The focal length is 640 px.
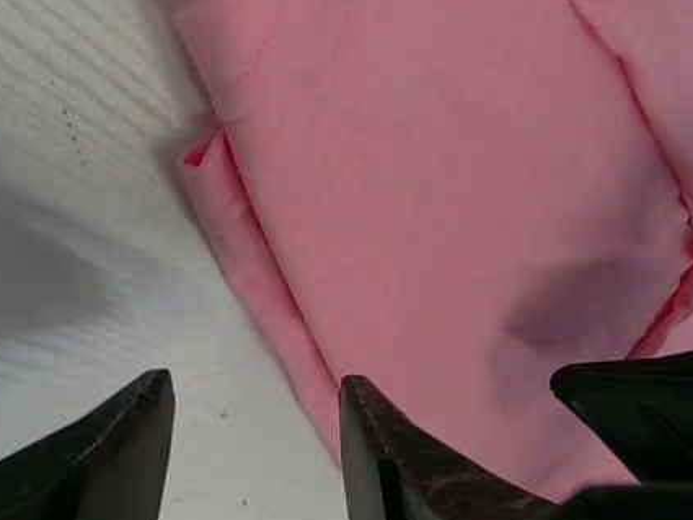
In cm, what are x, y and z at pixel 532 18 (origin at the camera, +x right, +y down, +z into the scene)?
(5.9, -7.7, 21.9)

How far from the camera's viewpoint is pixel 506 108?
9.01 inches

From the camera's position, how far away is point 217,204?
0.505ft

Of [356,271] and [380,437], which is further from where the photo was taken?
[356,271]

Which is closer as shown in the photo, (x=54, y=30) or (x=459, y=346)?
(x=54, y=30)

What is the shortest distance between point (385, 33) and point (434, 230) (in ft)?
0.249

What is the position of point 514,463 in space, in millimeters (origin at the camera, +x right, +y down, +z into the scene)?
(101, 123, 388)

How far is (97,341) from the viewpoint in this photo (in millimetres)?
155

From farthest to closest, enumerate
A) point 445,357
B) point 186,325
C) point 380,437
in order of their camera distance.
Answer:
1. point 445,357
2. point 186,325
3. point 380,437

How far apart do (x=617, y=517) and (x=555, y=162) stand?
246mm

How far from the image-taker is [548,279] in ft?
1.012

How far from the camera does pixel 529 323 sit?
0.315m

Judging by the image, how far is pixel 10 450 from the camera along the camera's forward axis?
150mm

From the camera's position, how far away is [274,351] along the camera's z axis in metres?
0.203

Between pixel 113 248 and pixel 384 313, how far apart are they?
0.110 m

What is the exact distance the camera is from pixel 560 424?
16.03 inches

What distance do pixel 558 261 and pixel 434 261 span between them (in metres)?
0.094

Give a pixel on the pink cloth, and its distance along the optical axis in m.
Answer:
(452, 181), 0.226 m
